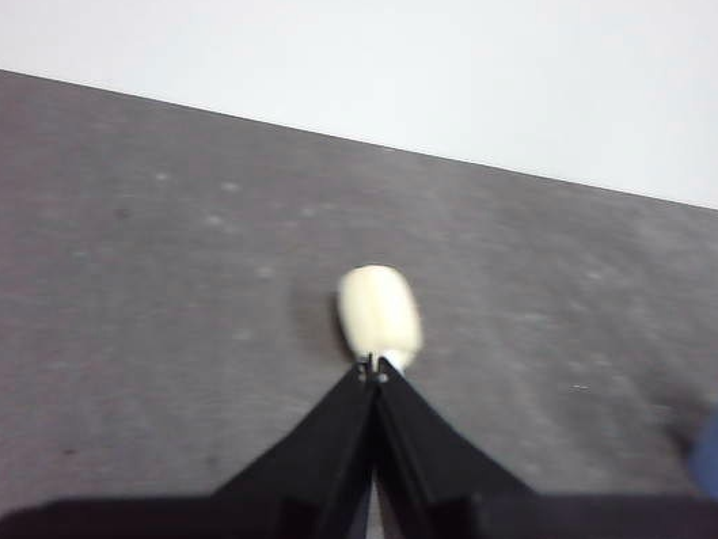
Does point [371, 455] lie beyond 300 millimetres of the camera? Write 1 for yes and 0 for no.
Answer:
0
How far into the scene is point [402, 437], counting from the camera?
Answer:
Roughly 9.5 centimetres.
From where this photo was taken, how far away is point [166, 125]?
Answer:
Roughly 68.2 centimetres.
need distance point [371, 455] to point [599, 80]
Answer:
Roughly 85.2 centimetres.
